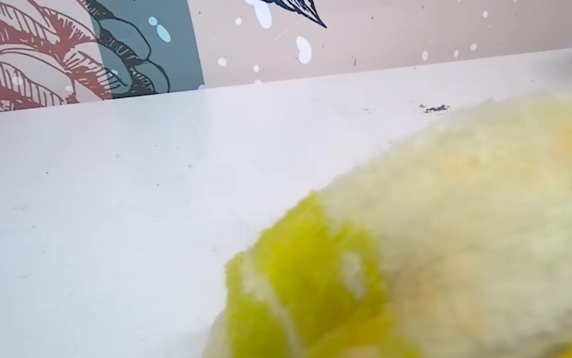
Seen from the camera, point (374, 6) lies at a depth of 50.0 cm.
In this photo, of point (38, 293) and point (21, 148), the one closer to the camera is point (38, 293).
How much farther point (167, 79) is than point (21, 310) from the camera: 28.0 cm.
